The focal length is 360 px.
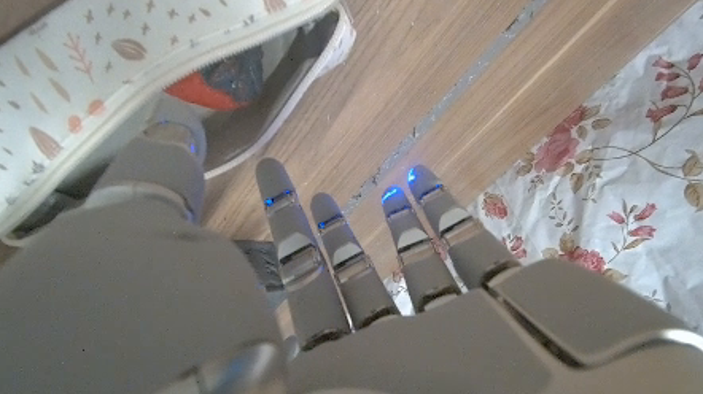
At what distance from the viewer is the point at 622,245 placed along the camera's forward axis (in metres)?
0.405

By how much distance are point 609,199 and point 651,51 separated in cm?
17.9

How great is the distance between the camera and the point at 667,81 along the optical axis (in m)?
0.419

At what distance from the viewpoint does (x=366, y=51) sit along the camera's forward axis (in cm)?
24.2

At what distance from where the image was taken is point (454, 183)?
0.464 m

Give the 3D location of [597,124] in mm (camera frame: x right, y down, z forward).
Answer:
(322, -86, 456)

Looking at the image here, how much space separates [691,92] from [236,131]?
0.503 metres

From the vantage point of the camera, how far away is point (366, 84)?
26.3 cm

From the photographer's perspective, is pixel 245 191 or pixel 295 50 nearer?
pixel 295 50

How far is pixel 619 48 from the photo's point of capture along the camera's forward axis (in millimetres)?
413

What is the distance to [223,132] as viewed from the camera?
189mm

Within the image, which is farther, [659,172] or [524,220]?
[524,220]

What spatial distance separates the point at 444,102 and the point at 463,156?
11.6cm

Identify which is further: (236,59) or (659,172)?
(659,172)

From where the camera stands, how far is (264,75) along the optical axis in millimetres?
183

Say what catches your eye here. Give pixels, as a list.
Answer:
- pen bag [113, 67]

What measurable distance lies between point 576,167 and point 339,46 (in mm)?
407

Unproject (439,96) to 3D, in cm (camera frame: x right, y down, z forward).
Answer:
(7.8, -7.9, 31.4)
